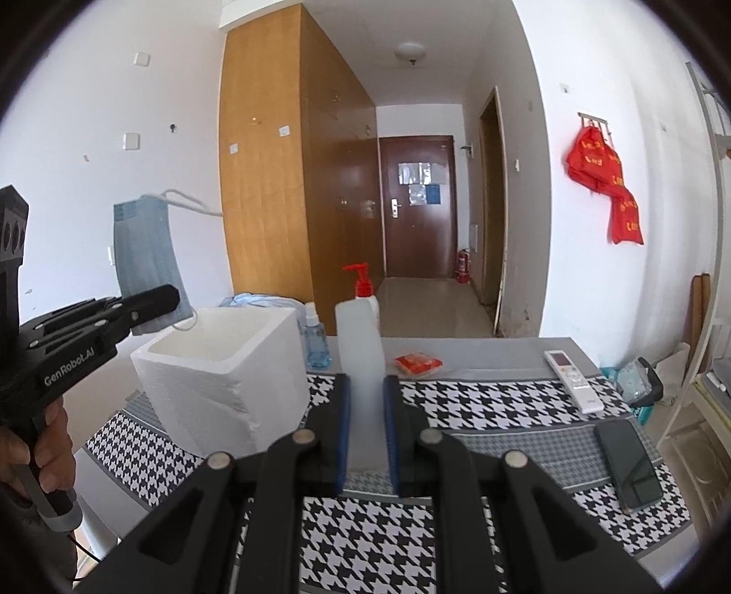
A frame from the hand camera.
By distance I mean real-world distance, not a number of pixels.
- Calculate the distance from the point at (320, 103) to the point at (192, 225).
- 1.13 m.
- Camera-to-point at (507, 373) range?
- 0.46 m.
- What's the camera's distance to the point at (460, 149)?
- 3.07 m.
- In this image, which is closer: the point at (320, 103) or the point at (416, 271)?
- The point at (320, 103).
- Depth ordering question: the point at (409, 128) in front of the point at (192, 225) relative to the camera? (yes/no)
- No.
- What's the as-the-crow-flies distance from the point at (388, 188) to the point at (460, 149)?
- 1.15 m.
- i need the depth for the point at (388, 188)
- 3.60 m.
